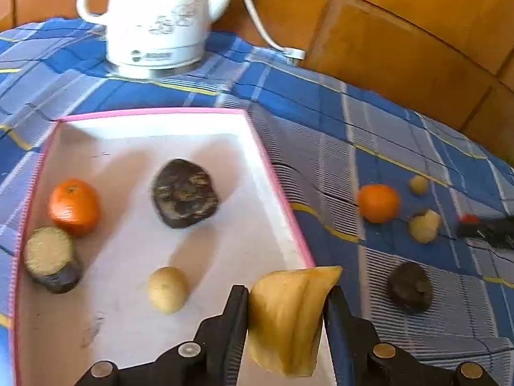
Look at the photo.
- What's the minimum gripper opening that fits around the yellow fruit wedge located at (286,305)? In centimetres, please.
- About 2.9 cm.
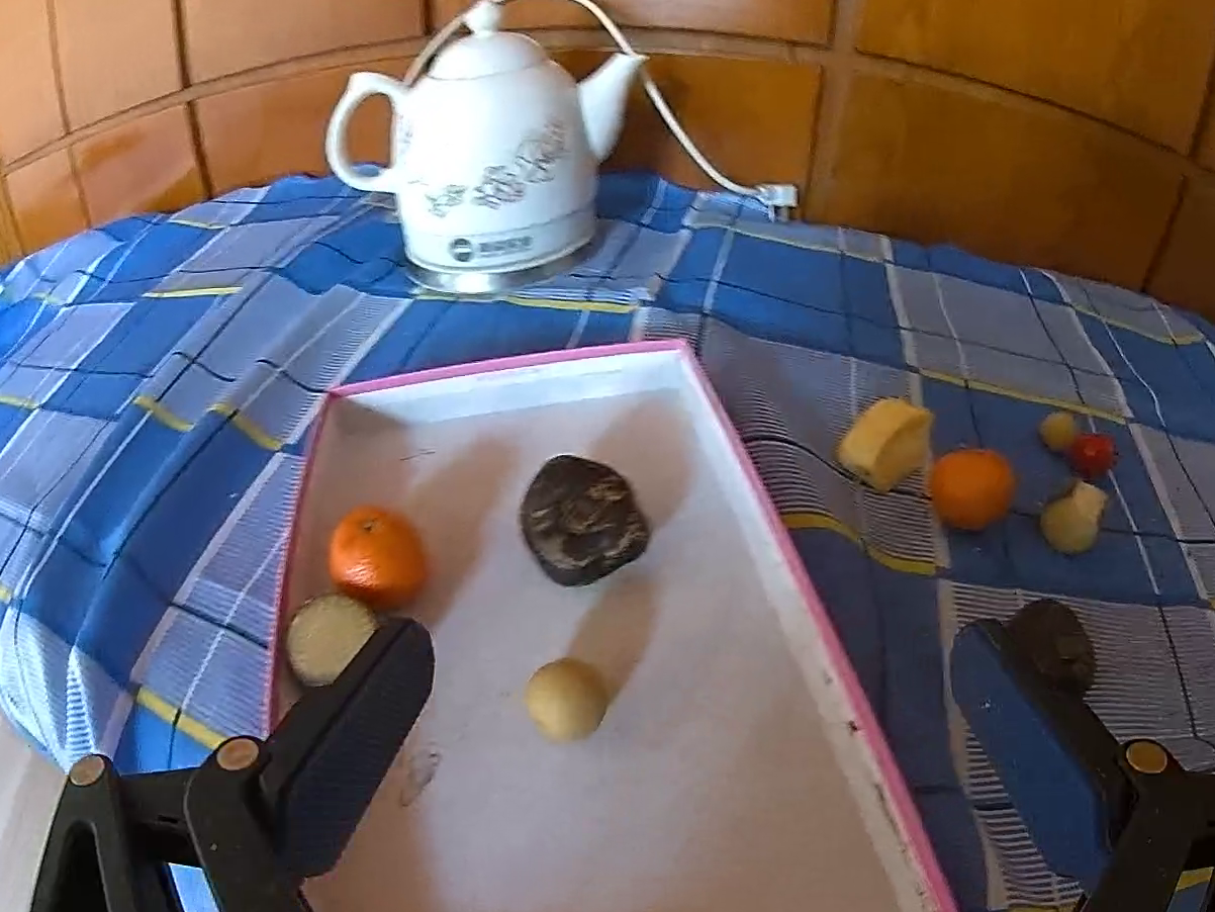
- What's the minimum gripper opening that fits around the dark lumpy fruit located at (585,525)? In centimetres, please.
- About 4.5 cm.
